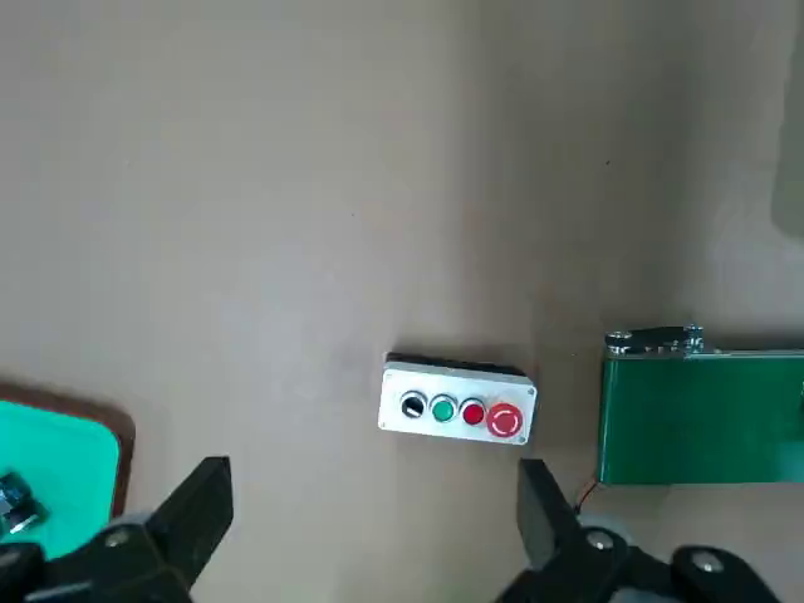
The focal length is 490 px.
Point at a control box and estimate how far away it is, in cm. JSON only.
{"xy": [445, 398], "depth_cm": 53.1}
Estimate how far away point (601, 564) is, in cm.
8.9
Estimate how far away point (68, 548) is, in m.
0.628
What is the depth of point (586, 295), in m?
0.586
